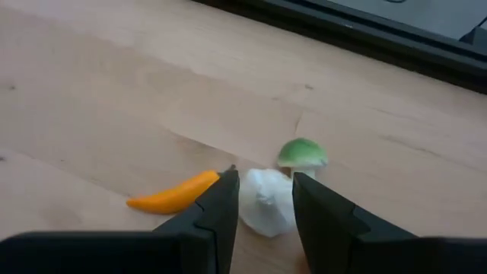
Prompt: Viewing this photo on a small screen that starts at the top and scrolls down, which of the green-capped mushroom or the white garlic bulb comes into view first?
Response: the green-capped mushroom

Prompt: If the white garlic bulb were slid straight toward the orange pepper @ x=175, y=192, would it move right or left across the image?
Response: left

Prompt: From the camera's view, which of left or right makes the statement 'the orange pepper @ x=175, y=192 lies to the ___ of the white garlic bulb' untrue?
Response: right

